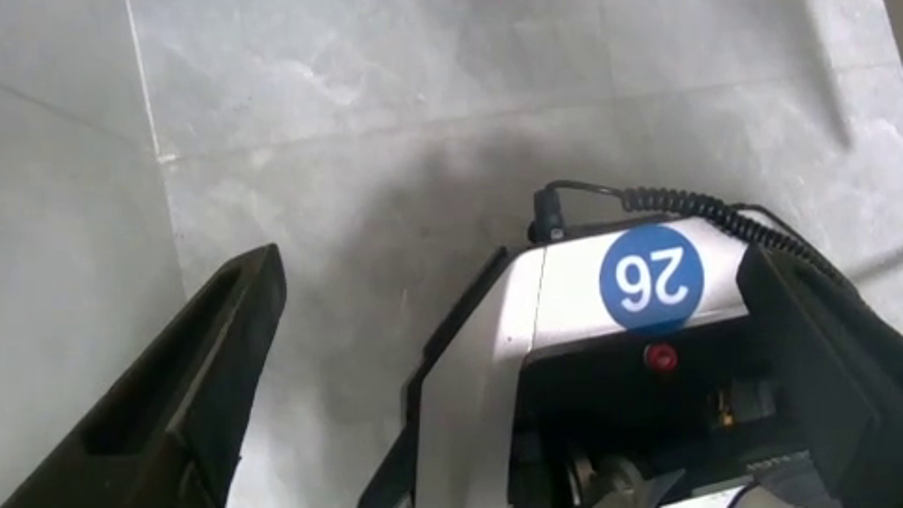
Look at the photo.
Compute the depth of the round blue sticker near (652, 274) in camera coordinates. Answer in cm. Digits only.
53.4
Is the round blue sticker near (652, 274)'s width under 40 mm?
nope
